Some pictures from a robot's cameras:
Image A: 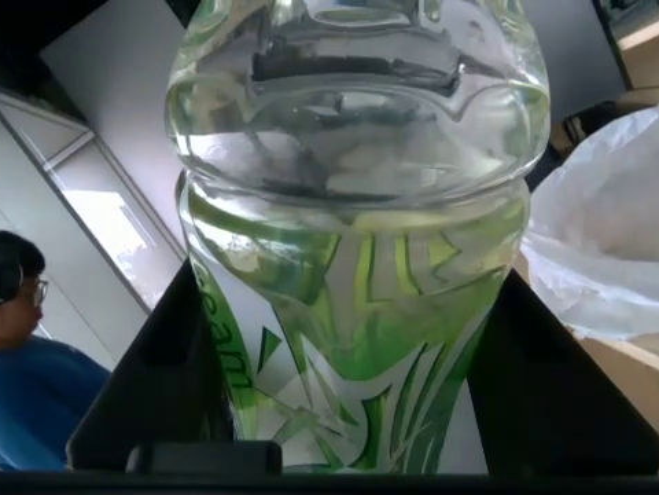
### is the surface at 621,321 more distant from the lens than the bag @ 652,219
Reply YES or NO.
NO.

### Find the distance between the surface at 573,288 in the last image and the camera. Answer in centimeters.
47.5

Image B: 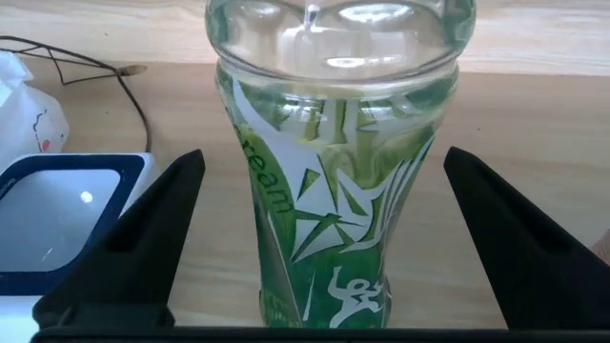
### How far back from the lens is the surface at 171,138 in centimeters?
35.2

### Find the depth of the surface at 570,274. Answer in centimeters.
7.0

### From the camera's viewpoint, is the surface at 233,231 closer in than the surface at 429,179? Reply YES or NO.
YES.

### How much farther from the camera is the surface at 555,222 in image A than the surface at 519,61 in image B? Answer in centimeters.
10.5

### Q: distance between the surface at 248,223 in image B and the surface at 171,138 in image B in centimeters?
16.3

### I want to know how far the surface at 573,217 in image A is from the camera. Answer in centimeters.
56.5

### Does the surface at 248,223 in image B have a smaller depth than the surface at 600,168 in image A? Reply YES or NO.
YES.

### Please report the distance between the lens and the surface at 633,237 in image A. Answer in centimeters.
54.7

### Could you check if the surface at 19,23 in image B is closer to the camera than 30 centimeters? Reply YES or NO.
NO.

